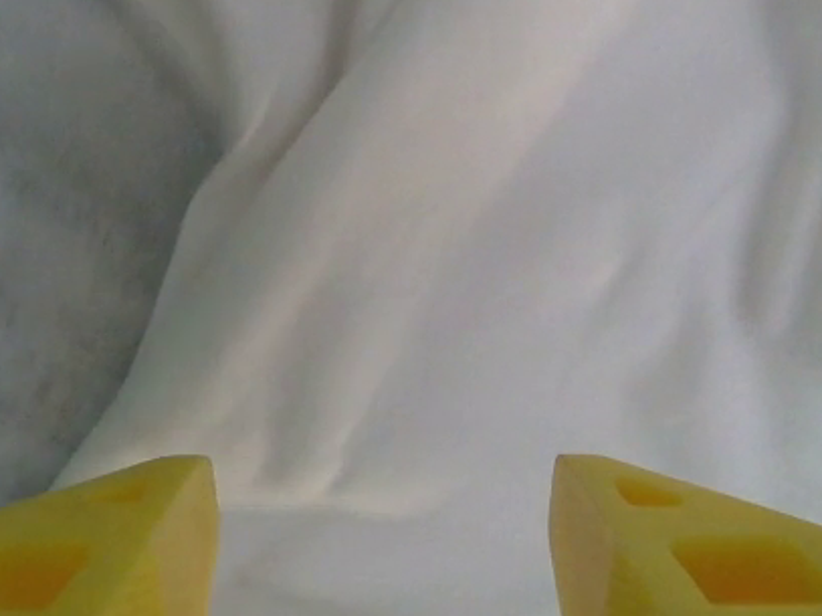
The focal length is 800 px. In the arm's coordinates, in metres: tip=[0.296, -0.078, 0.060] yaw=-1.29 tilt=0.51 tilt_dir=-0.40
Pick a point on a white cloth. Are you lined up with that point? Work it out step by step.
White cloth: pixel (588, 37)
Going straight down, the gripper lands at: (294, 393)
Gap right in the picture ≈ 0.055 m
Gap up in the picture ≈ 0.062 m
Picture right, in the arm's axes = (cos(yaw), sin(yaw)) = (cos(-1.29), sin(-1.29)) = (0.277, -0.961)
Picture up, in the arm's axes = (-sin(yaw), cos(yaw)) = (0.961, 0.277)
Move = gap right × picture right + gap up × picture up = 0.055 × (0.277, -0.961) + 0.062 × (0.961, 0.277) = (0.075, -0.036) m
Target = tip + move = (0.296, -0.078) + (0.075, -0.036) = (0.371, -0.114) m
Length of the move = √(0.075² + (-0.036)²) = 0.083 m
Lined up (within 0.02 m)? 0.083 ≥ 0.02, so no
